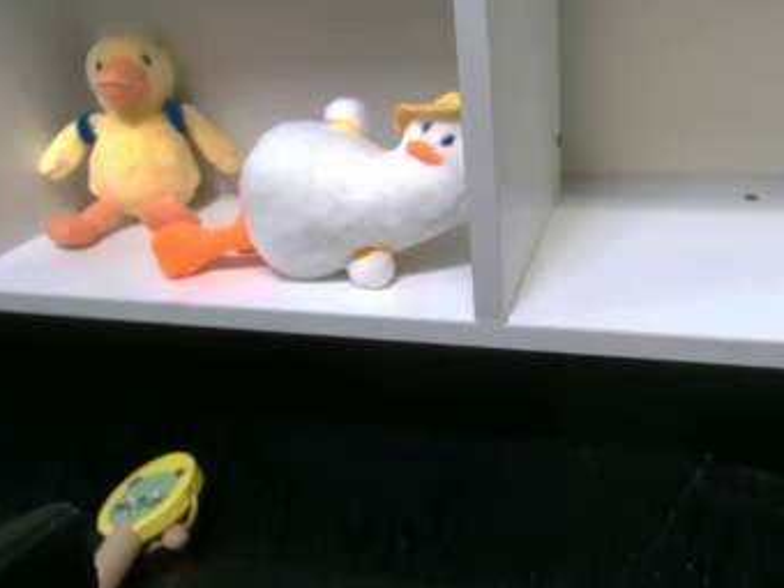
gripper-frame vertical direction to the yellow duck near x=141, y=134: down
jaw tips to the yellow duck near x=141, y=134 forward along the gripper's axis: 369 millimeters
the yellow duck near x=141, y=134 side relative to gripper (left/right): left
